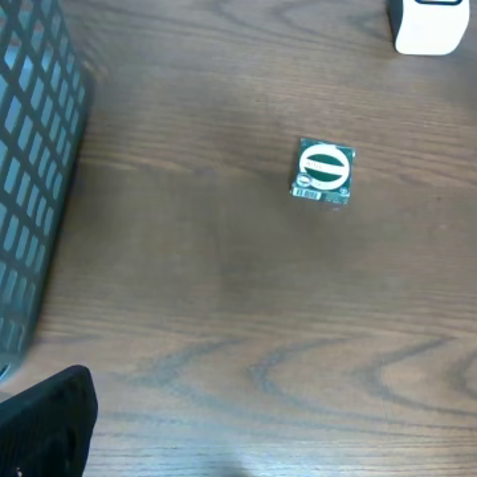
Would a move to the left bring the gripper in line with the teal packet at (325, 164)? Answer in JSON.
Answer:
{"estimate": false}
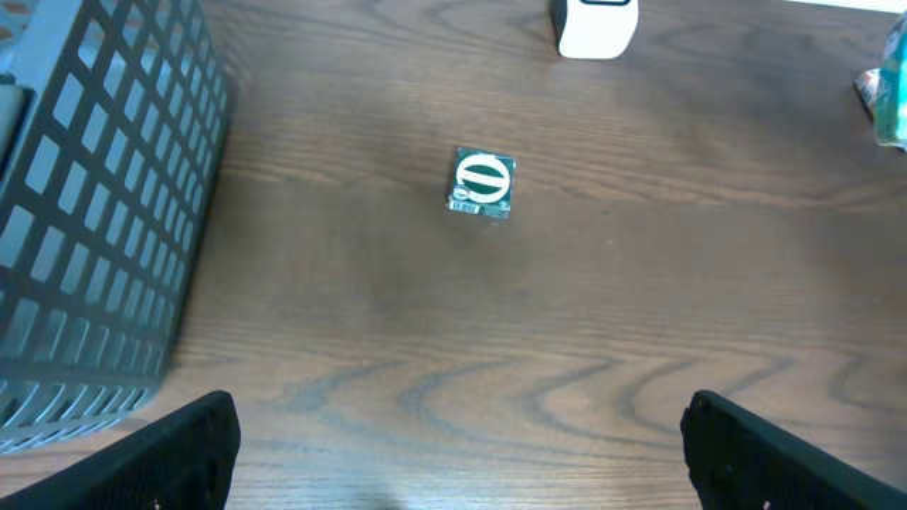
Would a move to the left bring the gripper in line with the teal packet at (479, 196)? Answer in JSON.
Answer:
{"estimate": false}
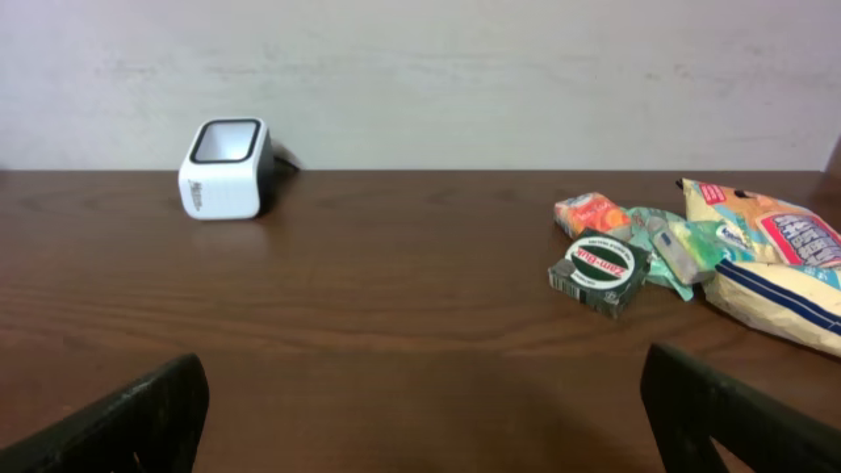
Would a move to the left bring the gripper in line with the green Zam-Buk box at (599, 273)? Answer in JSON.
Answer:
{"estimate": false}
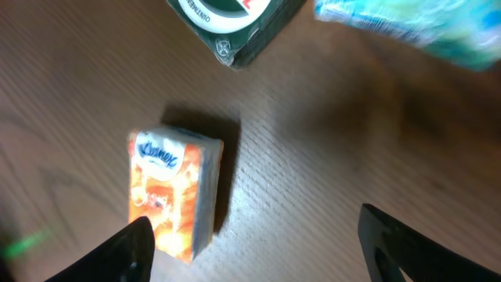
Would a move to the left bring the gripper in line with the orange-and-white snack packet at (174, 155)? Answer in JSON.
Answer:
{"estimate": true}
